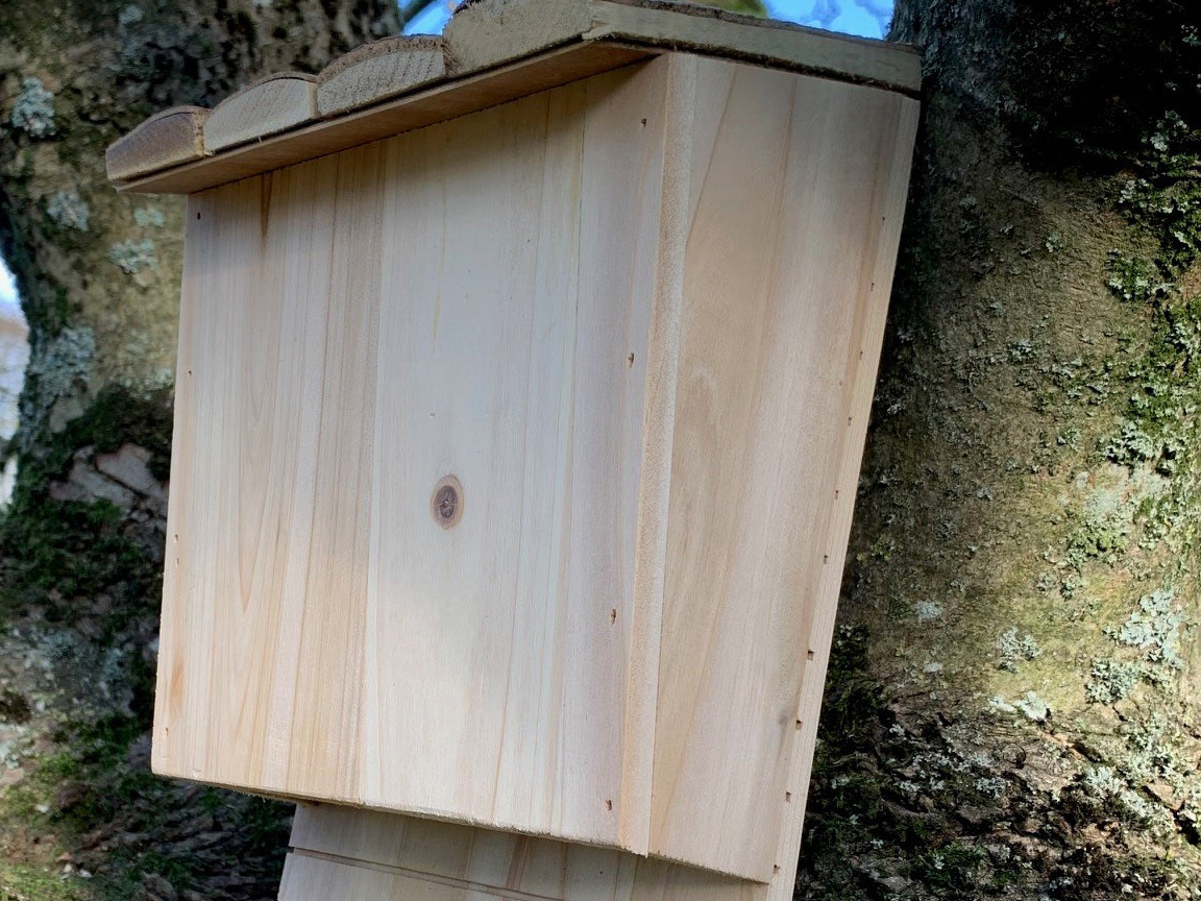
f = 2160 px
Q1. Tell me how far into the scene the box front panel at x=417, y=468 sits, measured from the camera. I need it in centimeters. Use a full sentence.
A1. Looking through the camera, the box front panel at x=417, y=468 is about 68.2 centimeters away.

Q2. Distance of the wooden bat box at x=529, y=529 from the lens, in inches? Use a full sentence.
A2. The depth of the wooden bat box at x=529, y=529 is 25.5 inches.

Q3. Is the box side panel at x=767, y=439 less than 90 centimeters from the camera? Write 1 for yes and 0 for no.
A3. 1

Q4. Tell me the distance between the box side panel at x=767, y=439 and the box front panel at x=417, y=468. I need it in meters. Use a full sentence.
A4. The distance from the box side panel at x=767, y=439 to the box front panel at x=417, y=468 is 0.111 meters.

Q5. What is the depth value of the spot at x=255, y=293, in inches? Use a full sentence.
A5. Measured from the camera, the spot at x=255, y=293 is 29.6 inches away.

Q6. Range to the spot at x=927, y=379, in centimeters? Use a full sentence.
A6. The distance from the camera to the spot at x=927, y=379 is 68.8 centimeters.

